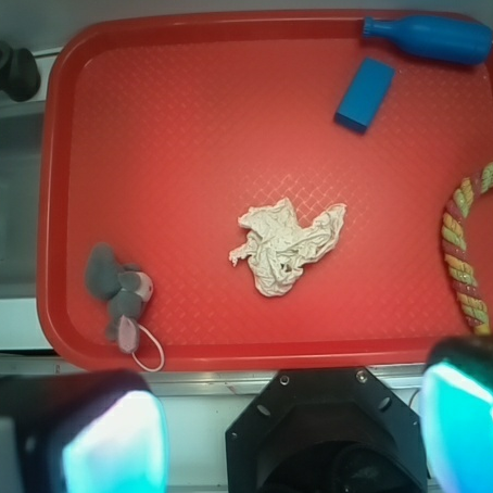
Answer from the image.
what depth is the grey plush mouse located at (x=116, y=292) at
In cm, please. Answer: Depth: 27.9 centimetres.
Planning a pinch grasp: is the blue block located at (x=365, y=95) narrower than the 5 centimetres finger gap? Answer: Yes
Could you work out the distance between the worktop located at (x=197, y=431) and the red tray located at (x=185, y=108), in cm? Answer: Around 27.3 centimetres.
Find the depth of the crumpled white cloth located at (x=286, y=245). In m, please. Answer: It's 0.275 metres away.
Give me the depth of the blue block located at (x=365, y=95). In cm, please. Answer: It's about 30.0 centimetres away.
